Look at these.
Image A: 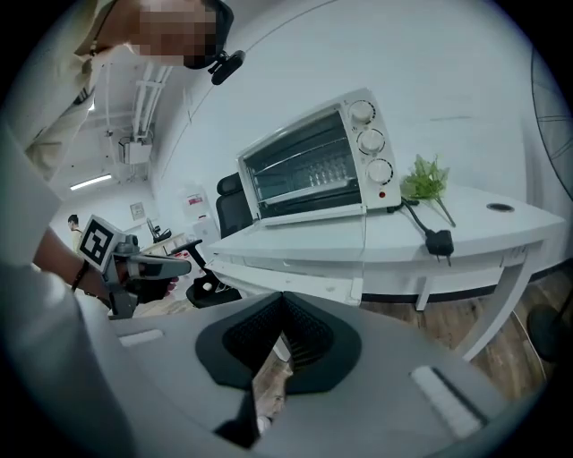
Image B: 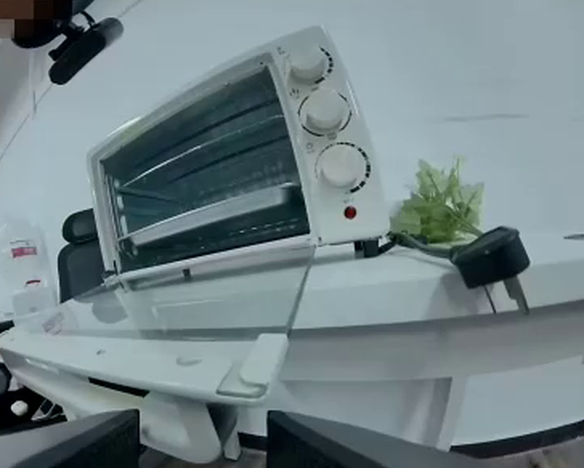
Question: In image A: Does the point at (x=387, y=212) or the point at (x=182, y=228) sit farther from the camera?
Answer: point at (x=182, y=228)

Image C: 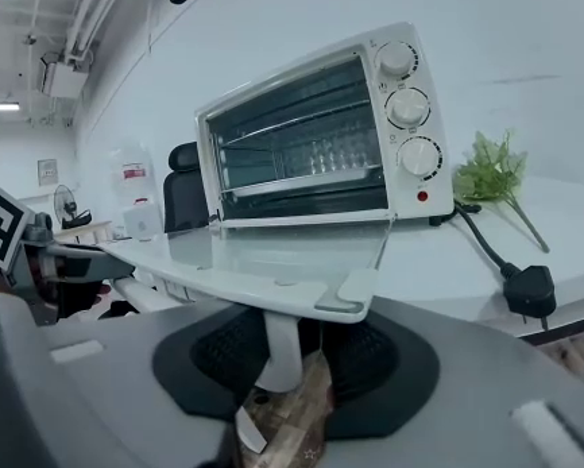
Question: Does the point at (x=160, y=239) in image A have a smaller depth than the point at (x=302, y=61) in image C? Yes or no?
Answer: No

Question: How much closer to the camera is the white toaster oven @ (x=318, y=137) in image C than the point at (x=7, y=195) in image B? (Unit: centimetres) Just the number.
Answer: 64.4

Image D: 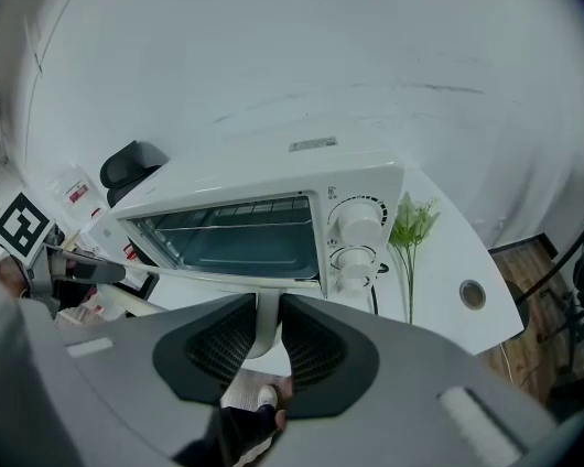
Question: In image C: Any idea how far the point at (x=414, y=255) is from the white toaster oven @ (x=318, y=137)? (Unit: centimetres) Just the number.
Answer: 40.5

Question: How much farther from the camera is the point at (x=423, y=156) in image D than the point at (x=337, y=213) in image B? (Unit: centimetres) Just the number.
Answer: 24.4

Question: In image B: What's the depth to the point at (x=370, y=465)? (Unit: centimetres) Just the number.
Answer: 5.4

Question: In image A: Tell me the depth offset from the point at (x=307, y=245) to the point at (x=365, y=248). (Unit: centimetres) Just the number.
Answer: -6.7

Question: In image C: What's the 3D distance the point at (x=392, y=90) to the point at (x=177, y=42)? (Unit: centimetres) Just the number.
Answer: 157.0

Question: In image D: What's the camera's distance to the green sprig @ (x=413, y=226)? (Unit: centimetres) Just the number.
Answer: 30.4

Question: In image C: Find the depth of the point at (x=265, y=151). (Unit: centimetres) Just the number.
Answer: 51.3

